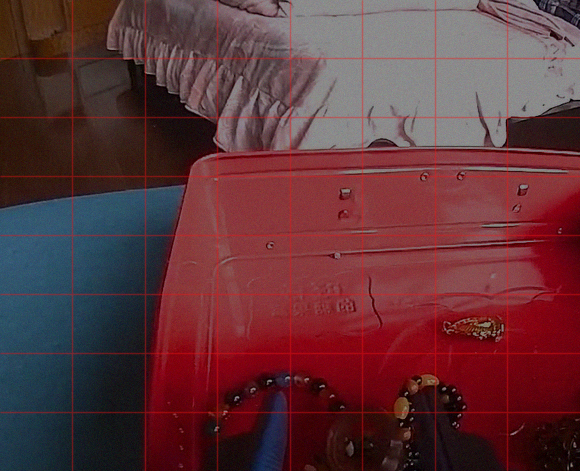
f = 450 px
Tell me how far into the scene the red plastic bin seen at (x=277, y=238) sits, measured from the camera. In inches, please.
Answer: Approximately 9.5 in.
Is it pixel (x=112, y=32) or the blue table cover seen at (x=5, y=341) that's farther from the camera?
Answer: Pixel (x=112, y=32) is the farther one.
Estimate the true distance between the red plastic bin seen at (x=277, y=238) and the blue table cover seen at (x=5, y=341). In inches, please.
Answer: About 6.5 in.
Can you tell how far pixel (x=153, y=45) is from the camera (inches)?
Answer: 56.2 in or so.
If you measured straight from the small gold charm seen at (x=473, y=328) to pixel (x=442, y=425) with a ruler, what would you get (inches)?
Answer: 4.9 in
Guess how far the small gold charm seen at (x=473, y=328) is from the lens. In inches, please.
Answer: Roughly 7.9 in.
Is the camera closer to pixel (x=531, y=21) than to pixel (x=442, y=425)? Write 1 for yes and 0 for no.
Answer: 0
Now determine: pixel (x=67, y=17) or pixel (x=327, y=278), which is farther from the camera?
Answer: Looks like pixel (x=67, y=17).
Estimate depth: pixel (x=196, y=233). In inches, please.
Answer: About 7.5 in from the camera.
